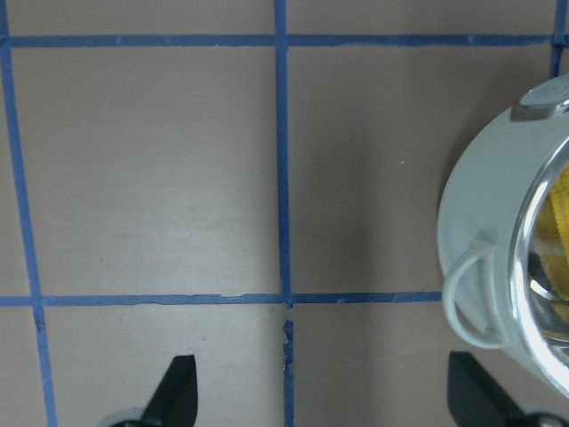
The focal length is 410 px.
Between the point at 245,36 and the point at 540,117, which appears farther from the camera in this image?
the point at 245,36

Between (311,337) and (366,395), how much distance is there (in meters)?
0.084

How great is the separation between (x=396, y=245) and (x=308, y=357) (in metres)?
0.139

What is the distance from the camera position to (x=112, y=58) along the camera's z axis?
0.357 metres

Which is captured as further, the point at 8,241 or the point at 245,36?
the point at 8,241

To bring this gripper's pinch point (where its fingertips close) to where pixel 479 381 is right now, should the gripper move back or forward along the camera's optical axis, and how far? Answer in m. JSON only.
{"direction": "back", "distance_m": 0.038}

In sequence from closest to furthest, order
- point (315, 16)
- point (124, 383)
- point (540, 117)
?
point (540, 117) → point (315, 16) → point (124, 383)

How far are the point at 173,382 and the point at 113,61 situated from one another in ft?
1.047

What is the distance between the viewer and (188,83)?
36.2 cm

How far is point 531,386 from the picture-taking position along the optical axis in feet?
1.364

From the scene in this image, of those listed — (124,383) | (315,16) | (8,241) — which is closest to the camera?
(315,16)

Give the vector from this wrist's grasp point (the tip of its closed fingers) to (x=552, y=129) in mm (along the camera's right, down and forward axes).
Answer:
(155, -112, 99)

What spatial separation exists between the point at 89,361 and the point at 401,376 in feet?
1.011

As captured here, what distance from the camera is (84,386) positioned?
407 millimetres

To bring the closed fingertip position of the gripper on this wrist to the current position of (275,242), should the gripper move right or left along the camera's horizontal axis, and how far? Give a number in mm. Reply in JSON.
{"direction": "left", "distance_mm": 23}

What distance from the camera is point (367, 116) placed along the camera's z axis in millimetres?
369

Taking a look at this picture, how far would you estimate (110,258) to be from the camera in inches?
15.22

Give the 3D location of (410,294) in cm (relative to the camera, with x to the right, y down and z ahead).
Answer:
(11.9, 7.6, 39.7)

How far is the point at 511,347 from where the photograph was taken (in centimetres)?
28.0

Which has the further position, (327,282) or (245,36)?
(327,282)

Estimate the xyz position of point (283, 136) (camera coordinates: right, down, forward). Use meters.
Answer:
(-0.003, -0.071, 0.371)

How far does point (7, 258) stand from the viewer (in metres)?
0.385

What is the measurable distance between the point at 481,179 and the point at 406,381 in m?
0.222

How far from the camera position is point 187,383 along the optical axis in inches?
5.14

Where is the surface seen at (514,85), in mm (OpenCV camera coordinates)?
(203, -115, 367)

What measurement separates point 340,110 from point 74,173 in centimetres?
24.6

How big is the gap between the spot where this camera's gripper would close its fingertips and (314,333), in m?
0.249
